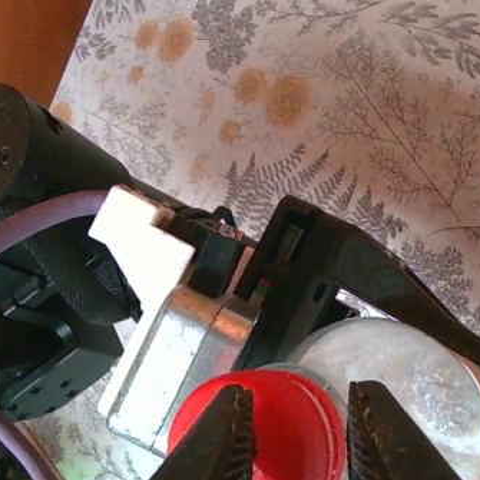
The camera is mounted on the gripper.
Query: Fingertips to the red cap at (300,453): how far?
Result: ~9 millimetres
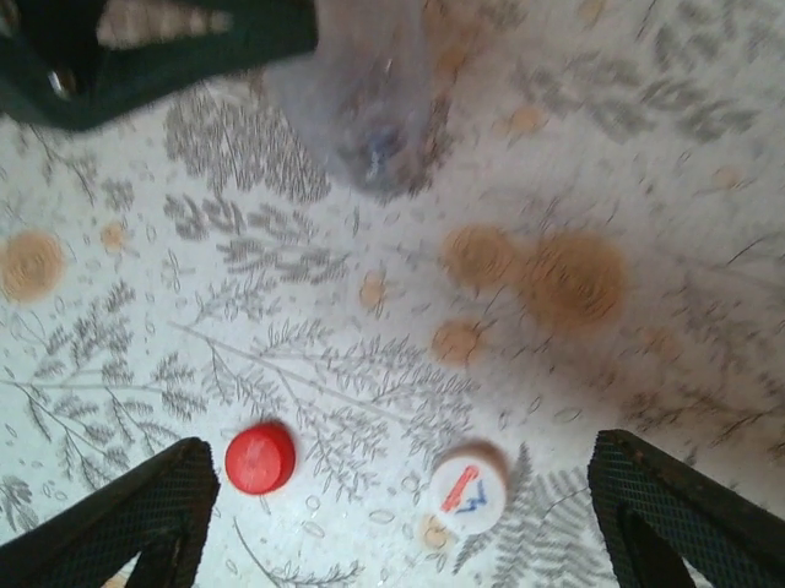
Query: Fingertips to the red cap at (260,456): how far?
Result: ~135 millimetres
